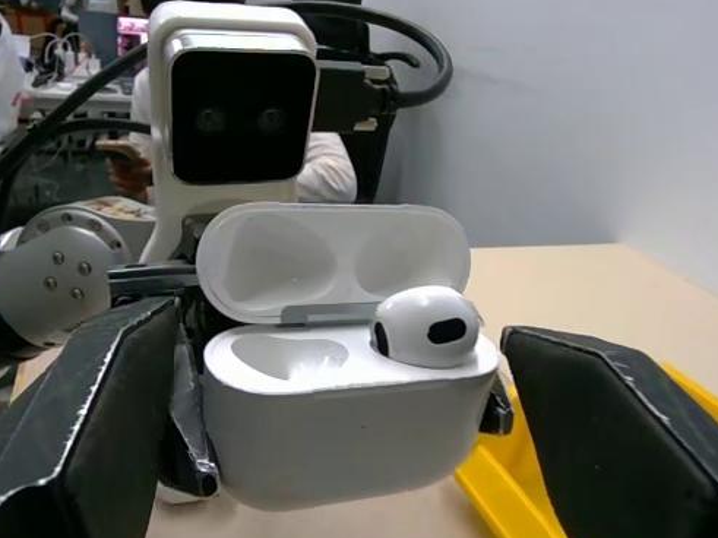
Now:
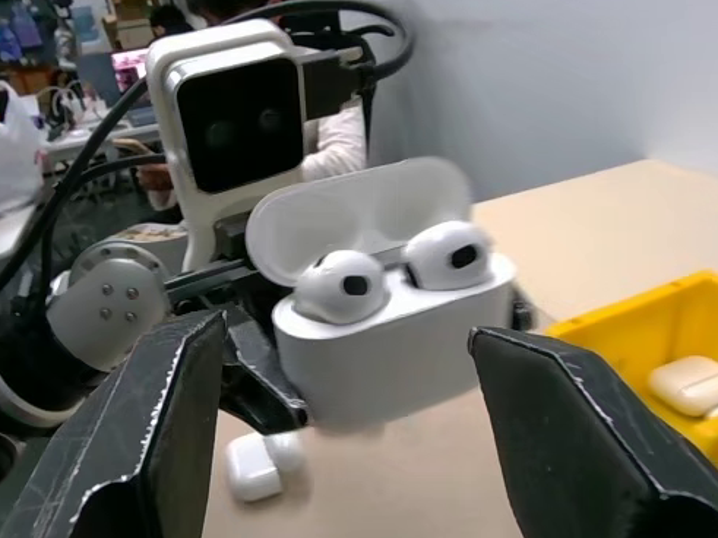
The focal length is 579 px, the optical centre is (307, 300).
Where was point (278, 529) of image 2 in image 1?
out of view
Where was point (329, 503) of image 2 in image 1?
[253, 522]
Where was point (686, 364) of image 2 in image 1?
hidden
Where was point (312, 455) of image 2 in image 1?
hidden
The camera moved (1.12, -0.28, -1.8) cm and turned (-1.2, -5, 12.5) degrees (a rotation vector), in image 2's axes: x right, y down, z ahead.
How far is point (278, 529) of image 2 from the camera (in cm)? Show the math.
Match in image 1: out of view, so can't triangulate
Estimated depth ≈ 32.2 cm
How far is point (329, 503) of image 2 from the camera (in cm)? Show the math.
Match in image 1: (253, 522)
Lens distortion: small
Without the rotation = (253, 522) rotated by (1.2, 5, -12.5) degrees = (351, 509)
Parallax in x = 351 − 329 = 22 px
Pixels from centre = 351 − 307 = 44 px
Depth = (focal length × move right − pixels from centre × move ahead) ÷ parallax = (579 × 1.12 − 44 × (-1.8)) ÷ 22 = (648.48 − (-79.2)) ÷ 22 = 727.68 ÷ 22 = 33.1 cm
